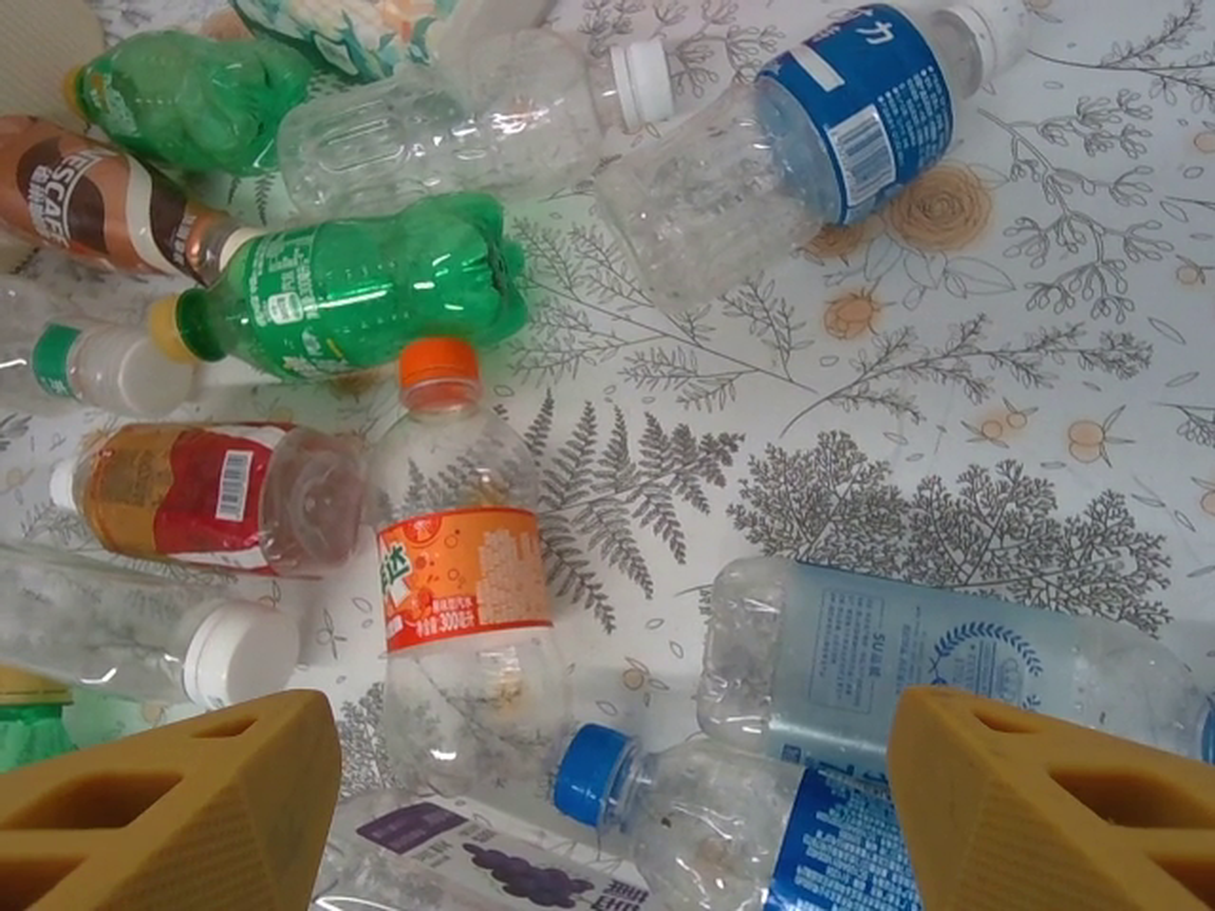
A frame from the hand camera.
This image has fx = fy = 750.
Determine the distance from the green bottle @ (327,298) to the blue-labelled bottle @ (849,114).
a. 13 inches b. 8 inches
b.

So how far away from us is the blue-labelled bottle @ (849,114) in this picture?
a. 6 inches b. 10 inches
b.

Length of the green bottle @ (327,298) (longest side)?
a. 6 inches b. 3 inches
a.

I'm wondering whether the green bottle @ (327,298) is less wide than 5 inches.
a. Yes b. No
a.

